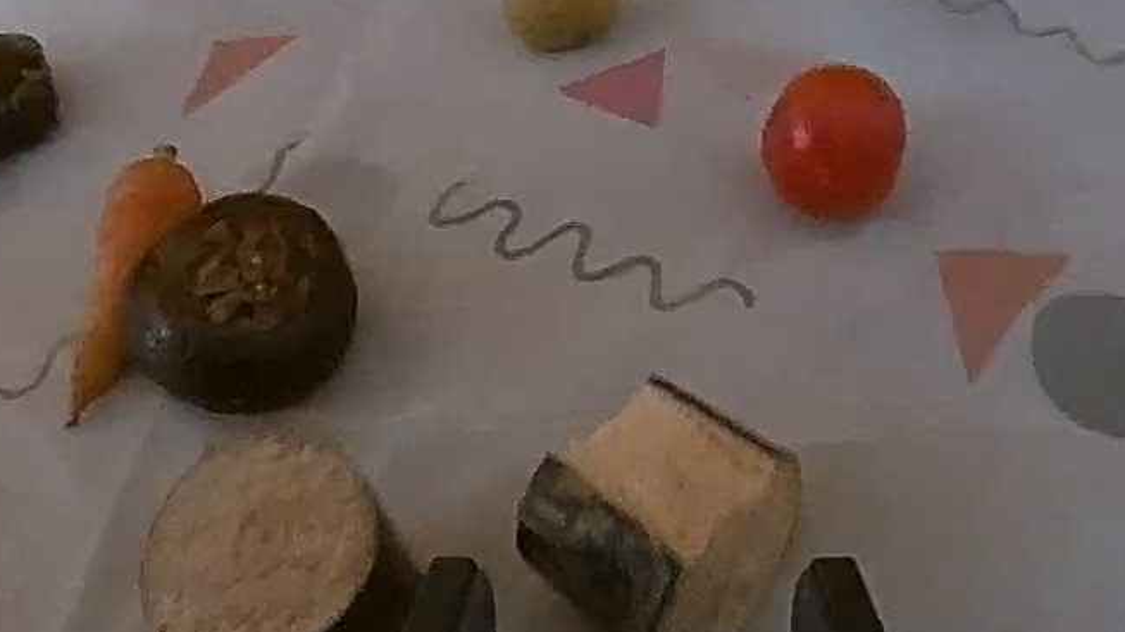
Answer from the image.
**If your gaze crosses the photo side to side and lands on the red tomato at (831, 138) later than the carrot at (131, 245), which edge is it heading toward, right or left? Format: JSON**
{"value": "right"}

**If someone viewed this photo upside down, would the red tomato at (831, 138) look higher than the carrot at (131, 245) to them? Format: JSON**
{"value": "no"}

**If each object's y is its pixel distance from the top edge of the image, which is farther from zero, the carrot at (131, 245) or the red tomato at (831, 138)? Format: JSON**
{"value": "the carrot"}

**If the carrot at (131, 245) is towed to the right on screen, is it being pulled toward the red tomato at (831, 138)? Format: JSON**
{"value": "yes"}

